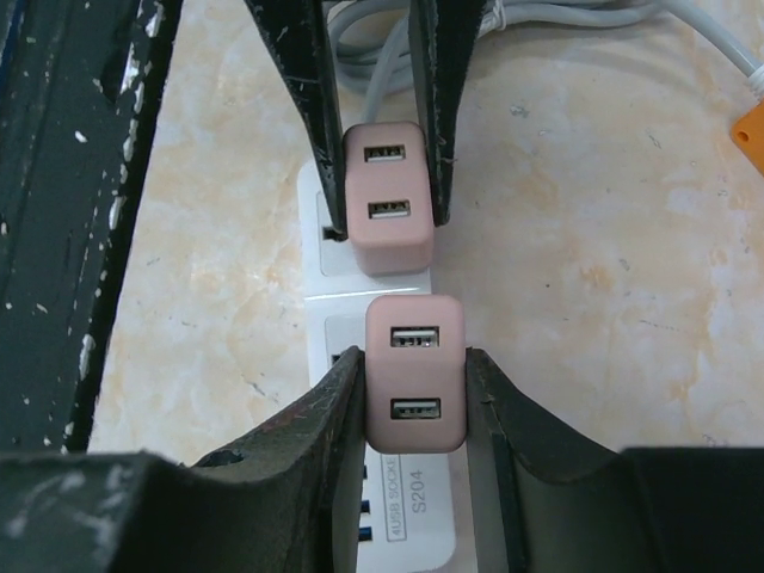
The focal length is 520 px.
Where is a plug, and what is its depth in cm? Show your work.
Pixel: (416, 417)
Opposite edges: (414, 294), (416, 452)
Size in pixels = √((416 − 414)² + (452 − 294)²) = 158 px
True size ≈ 3.9 cm
Depth = focal length × true size / size in pixels = 520 × 3.9 / 158 = 12.8 cm
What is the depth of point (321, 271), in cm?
21.4
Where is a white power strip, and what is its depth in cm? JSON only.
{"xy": [405, 525], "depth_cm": 19.0}
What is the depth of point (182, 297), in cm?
22.5
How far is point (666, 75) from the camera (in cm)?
24.5
